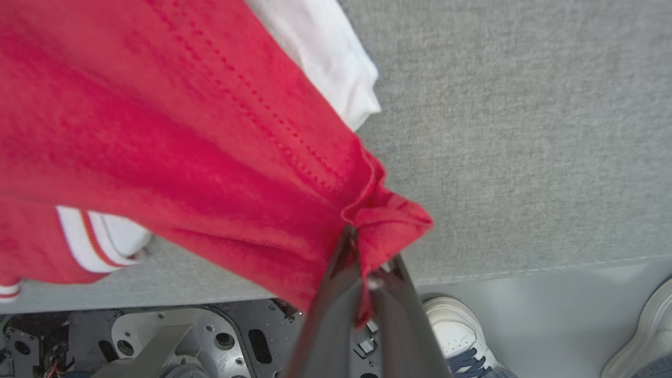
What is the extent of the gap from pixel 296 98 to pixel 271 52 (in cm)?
1.6

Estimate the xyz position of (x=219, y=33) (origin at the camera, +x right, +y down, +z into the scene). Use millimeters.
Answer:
(-36, -48, 102)

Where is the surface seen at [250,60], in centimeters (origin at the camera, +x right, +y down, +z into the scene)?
(-2.7, -4.1, 10.5)

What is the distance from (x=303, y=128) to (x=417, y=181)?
49 millimetres

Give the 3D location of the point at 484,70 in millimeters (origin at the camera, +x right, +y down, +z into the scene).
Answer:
(51, -41, 110)

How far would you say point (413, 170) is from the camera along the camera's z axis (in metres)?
0.125

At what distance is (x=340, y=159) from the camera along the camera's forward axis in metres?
0.112

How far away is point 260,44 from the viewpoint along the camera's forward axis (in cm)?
10.5

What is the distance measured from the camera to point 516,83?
0.110 m

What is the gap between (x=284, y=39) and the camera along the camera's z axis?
0.107m

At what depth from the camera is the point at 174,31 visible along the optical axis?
10.1cm

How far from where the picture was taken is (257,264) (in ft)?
0.432

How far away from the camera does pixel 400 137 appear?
12.1 cm

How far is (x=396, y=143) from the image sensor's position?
0.122m
